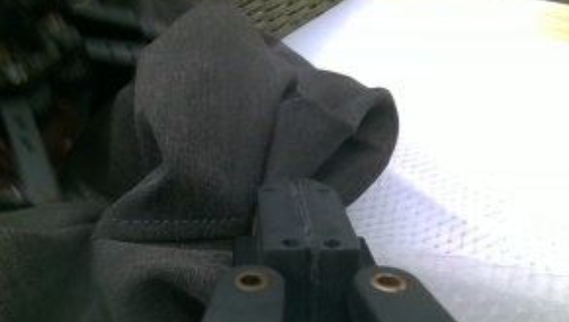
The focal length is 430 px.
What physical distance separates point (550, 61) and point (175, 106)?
0.309 m

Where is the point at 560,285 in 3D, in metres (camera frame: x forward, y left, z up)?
(0.203, -0.129, -0.059)

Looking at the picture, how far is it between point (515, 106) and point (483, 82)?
3.2 cm

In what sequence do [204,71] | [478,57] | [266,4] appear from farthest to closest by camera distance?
[266,4], [478,57], [204,71]

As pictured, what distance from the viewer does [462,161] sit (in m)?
0.273

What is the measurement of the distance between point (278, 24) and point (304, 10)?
3.3 centimetres

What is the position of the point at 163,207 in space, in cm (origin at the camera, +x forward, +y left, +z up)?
(12.7, 3.7, -1.4)

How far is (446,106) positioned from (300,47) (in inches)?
6.15

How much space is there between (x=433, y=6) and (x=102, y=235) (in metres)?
0.410

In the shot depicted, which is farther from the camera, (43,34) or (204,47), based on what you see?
(43,34)

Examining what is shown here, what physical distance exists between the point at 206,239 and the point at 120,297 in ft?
0.105

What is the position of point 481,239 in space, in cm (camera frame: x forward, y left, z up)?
(22.8, -10.4, -4.2)

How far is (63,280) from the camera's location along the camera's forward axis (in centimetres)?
13.9

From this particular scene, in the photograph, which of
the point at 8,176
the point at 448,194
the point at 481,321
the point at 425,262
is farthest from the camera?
the point at 448,194

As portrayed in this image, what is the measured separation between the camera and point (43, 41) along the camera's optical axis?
0.166 metres

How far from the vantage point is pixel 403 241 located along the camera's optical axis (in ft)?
0.771

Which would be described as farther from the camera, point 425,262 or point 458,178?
point 458,178

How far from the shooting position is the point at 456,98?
318 millimetres

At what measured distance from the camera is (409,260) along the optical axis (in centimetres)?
22.6

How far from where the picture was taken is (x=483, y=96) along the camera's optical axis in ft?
1.034

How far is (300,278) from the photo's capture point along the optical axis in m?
0.081

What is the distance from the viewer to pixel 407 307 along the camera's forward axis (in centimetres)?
6.4
